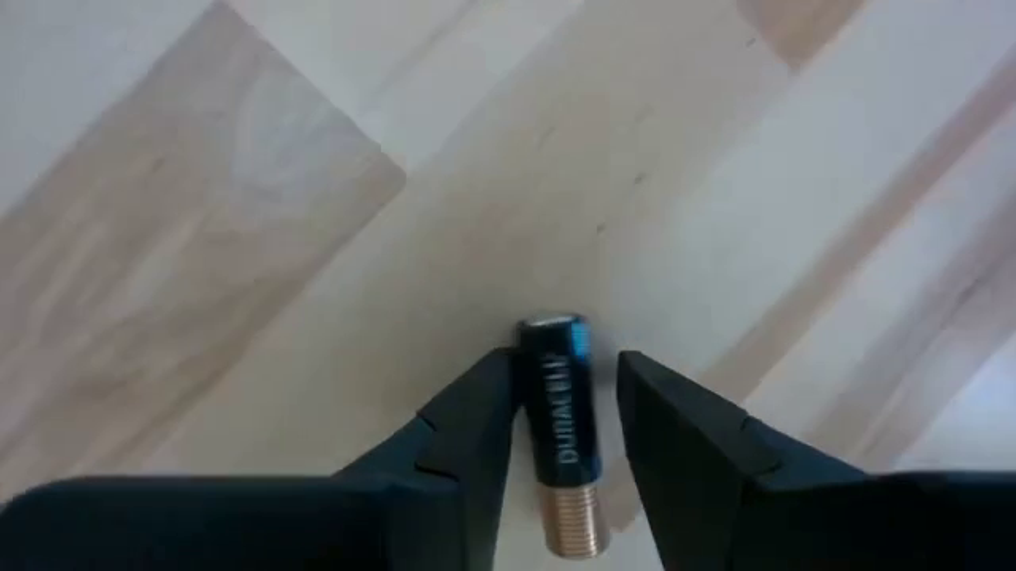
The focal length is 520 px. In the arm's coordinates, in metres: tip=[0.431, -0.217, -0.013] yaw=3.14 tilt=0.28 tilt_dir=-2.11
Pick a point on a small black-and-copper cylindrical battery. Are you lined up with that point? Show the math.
Small black-and-copper cylindrical battery: pixel (564, 432)
Going straight down, the gripper lands at: (560, 380)
Offset right in the image ~ -0.004 m
Offset up in the image ~ -0.003 m
Image right, in the arm's axes = (cos(yaw), sin(yaw)) = (cos(3.14), sin(3.14)) = (-1.000, 0.002)
Image up, in the arm's axes = (-sin(yaw), cos(yaw)) = (-0.002, -1.000)
Move = offset right * image right + offset up * image up = -0.004 * (-1.000, 0.002) + (-0.003) * (-0.002, -1.000) = (0.004, 0.003) m
Target = tip + move = (0.431, -0.217) + (0.004, 0.003) = (0.435, -0.214) m
Distance to move = sqrt(0.004**2 + 0.003**2) = 0.005 m
Lined up (within 0.02 m)? 0.005 < 0.02, so yes
